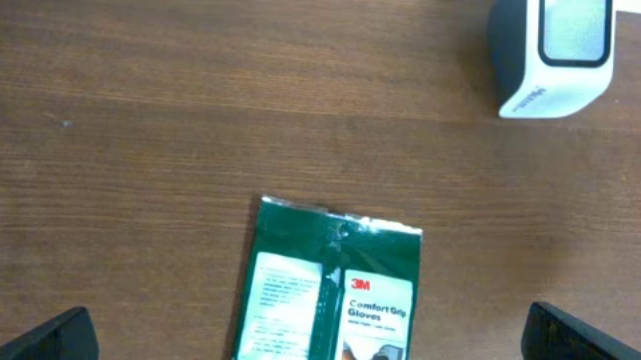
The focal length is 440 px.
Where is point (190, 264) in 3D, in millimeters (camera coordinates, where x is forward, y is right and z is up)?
(329, -99, -64)

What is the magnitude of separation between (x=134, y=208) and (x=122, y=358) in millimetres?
108

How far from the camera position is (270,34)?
39.2 cm

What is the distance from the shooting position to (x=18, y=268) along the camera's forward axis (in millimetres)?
303

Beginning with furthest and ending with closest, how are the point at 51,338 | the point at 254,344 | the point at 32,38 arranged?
the point at 32,38 → the point at 254,344 → the point at 51,338

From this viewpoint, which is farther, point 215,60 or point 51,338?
point 215,60

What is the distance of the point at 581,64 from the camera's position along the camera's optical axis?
1.228ft

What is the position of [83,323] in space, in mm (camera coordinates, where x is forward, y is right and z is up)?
(90, -50, -30)

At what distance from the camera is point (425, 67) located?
41.9 cm

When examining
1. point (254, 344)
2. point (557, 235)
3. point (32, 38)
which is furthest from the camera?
point (557, 235)

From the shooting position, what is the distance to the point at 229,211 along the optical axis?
1.131 feet

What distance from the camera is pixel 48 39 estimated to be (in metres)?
0.348

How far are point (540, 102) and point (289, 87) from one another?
0.229 meters

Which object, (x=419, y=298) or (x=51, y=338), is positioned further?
(x=419, y=298)

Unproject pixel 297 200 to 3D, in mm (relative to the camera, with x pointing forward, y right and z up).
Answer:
(359, -19, -17)

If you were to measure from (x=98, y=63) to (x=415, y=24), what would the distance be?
0.294 m

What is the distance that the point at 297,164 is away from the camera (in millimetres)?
367

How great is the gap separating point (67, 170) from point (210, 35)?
0.163 metres

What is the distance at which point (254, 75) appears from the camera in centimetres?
37.9

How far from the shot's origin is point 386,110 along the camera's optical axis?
399mm

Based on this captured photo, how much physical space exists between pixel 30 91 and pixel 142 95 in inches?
3.32

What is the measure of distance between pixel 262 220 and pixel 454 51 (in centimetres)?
25.5
